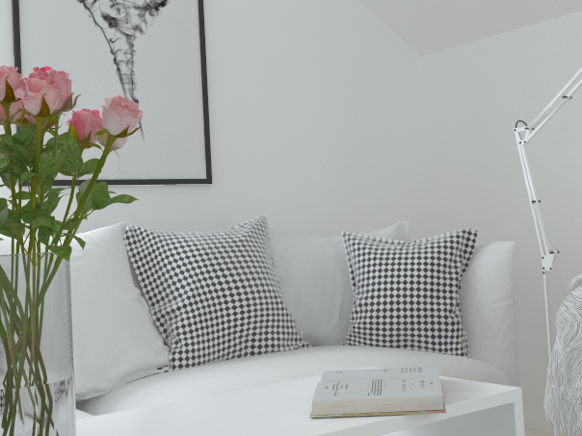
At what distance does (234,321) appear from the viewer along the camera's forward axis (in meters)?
2.59

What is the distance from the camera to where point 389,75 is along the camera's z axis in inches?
150

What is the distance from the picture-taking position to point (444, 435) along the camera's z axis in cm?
176

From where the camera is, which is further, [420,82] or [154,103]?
[420,82]

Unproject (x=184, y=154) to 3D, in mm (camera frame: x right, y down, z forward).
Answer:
(-397, -239, 3213)

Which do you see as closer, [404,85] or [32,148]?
[32,148]

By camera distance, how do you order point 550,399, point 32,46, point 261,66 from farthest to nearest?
1. point 261,66
2. point 32,46
3. point 550,399

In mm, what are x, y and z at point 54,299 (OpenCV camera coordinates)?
(-352, 122, 1299)

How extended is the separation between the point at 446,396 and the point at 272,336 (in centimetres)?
114

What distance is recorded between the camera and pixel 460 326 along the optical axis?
2676 millimetres

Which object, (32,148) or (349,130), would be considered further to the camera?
(349,130)

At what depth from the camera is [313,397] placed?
4.93ft

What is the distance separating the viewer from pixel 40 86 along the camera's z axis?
1218mm

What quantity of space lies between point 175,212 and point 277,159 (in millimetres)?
503

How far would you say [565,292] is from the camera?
10.9ft

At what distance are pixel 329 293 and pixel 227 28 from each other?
1.16 m

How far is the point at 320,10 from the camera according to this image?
362 cm

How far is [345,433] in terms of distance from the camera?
1377mm

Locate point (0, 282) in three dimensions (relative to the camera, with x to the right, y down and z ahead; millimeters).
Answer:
(-418, 92, 1259)

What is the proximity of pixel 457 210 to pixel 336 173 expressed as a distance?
590mm

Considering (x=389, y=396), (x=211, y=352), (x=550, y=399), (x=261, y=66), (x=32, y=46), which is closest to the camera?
(x=389, y=396)

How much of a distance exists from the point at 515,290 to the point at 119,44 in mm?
1627

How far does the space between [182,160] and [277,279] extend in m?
0.69
